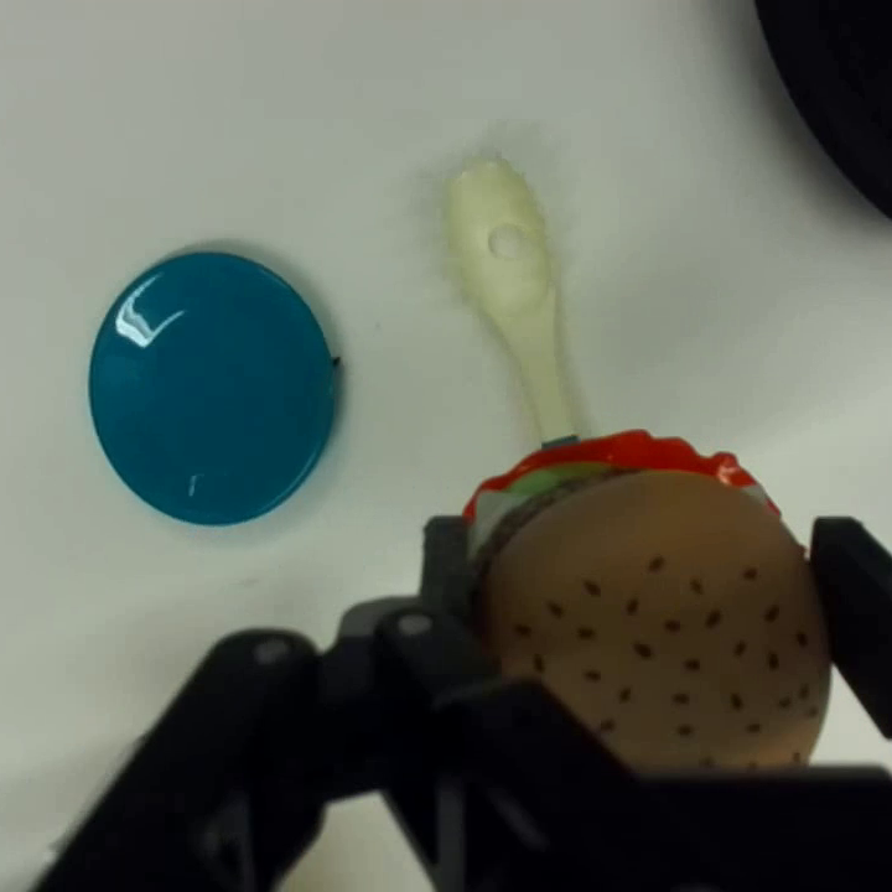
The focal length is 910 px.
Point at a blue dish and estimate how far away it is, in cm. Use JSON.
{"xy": [211, 369], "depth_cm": 33.4}
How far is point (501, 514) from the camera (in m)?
0.172
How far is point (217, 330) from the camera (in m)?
0.331
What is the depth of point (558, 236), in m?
0.307
